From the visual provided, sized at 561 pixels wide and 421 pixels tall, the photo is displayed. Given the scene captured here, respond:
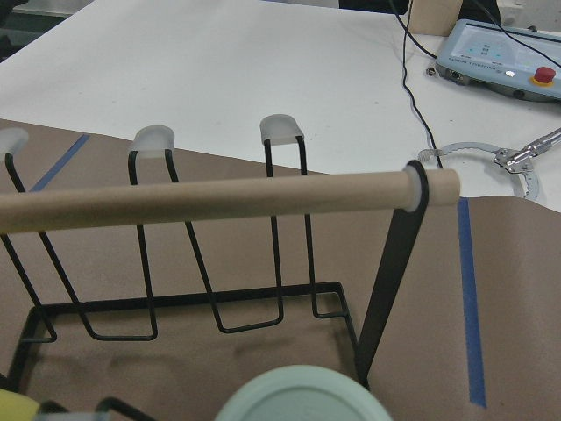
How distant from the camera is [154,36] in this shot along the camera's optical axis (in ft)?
2.826

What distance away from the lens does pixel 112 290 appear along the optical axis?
1.048ft

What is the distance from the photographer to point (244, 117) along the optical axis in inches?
26.04

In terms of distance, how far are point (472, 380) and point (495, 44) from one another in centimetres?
72.0

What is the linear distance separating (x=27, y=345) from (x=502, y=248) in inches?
14.88

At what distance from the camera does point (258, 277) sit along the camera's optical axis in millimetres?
329

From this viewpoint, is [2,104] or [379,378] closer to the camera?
[379,378]

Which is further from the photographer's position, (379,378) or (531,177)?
(531,177)

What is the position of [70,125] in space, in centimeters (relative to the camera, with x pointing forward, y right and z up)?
(64.2, -33.2, 13.7)

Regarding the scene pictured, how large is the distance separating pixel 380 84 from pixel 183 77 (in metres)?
0.358

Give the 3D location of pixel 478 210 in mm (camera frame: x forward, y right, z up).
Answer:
(378, 183, 3)

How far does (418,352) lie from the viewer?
0.287 meters

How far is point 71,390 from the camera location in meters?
0.266

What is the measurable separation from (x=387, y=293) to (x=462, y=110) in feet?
1.910

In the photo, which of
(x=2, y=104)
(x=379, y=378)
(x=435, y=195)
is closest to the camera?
(x=435, y=195)

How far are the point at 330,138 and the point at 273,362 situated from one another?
1.369ft

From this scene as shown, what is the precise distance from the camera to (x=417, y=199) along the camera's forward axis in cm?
14.5

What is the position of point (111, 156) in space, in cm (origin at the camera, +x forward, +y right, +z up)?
(43.2, -17.9, 6.0)

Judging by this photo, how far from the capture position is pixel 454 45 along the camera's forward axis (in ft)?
2.537

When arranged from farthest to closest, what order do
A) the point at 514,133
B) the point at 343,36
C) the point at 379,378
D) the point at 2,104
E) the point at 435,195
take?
the point at 343,36, the point at 2,104, the point at 514,133, the point at 379,378, the point at 435,195

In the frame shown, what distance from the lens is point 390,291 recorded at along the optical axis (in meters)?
0.191

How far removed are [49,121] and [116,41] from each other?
0.286 meters
